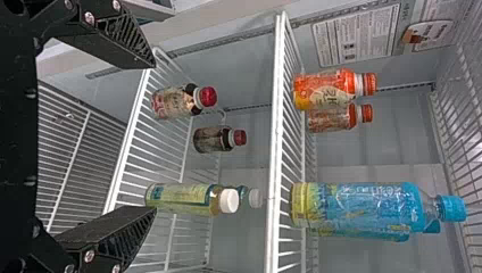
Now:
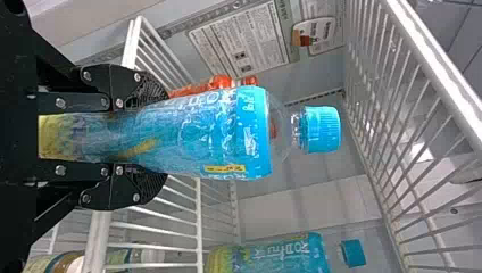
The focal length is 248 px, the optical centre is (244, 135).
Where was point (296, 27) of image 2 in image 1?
[411, 27]
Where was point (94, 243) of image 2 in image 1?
[274, 182]
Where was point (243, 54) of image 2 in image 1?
[353, 45]
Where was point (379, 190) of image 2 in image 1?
[452, 179]
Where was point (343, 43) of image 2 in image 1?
[452, 43]
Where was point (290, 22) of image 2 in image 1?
[407, 22]
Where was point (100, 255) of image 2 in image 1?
[278, 189]
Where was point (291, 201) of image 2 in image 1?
[365, 175]
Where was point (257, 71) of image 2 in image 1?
[359, 59]
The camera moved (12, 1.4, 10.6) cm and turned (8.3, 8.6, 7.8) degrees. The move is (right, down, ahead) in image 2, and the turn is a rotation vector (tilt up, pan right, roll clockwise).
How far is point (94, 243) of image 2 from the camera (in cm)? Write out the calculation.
In image 1: (274, 182)
Lens distortion: small
Without the rotation = (274, 182) rotated by (-8.3, -8.6, -7.8) degrees = (246, 218)
Disparity in x = 246 - 94 = 152 px
Pixels from centre = 246 - 244 = 2 px
Depth = (focal length · move right - pixels from centre · move ahead) / disparity = (248 · 12 - 2 · 10.6) / 152 = (2976 - 21.2) / 152 = 2954.8 / 152 = 19.4 cm
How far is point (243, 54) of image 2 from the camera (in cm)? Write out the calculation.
In image 1: (353, 45)
Lens distortion: small
Without the rotation = (353, 45) rotated by (-8.3, -8.6, -7.8) degrees = (298, 77)
Disparity in x = 298 - 243 = 55 px
Pixels from centre = 298 - 244 = 54 px
Depth = (focal length · move right - pixels from centre · move ahead) / disparity = (248 · 12 - 54 · 10.6) / 55 = (2976 - 572.4) / 55 = 2403.6 / 55 = 43.7 cm
